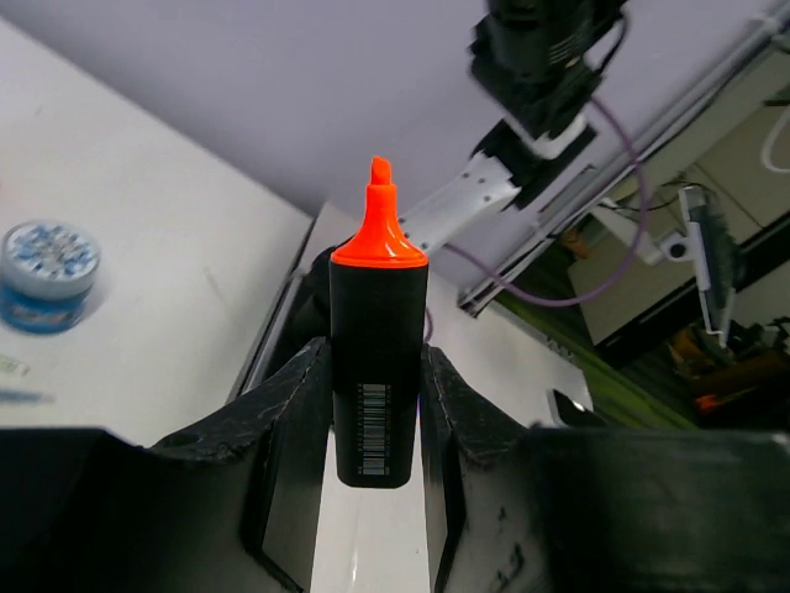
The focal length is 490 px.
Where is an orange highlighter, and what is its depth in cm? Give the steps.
Location: (377, 271)
Edge pixels: (331, 322), (422, 322)
Size in pixels = 422 − 331 = 91 px
Real size ≈ 2.6 cm
Distance from the camera = focal length × real size ÷ size in pixels = 490 × 2.6 ÷ 91 = 14.0 cm
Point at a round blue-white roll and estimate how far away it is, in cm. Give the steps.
Location: (51, 258)
Edge pixels: (49, 221), (49, 332)
Size in pixels = 332 − 221 = 111 px
Real size ≈ 9.0 cm
Distance from the camera = focal length × real size ÷ size in pixels = 490 × 9.0 ÷ 111 = 39.7 cm
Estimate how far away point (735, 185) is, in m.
2.954
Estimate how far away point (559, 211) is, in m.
0.719
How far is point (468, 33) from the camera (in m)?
0.613
